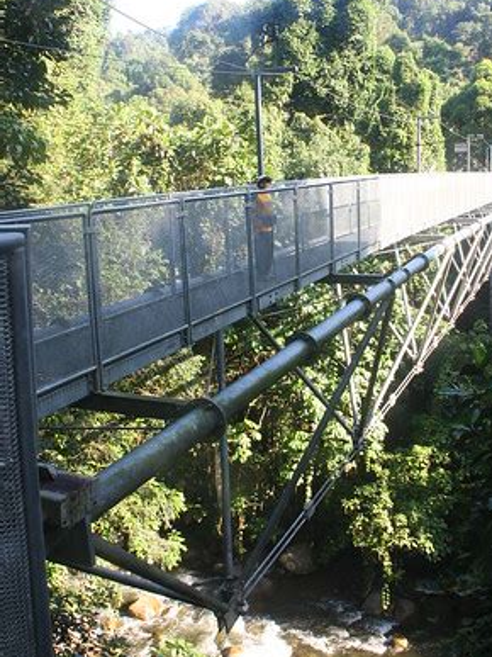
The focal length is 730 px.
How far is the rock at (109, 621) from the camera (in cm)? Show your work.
Opposite edges: (109, 609), (109, 633)
True size ≈ 30.5 cm
Size in the image = 633 - 609 = 24 px
Distance = focal length * true size / size in the image = 730 * 30.5 / 24 = 927.7 cm
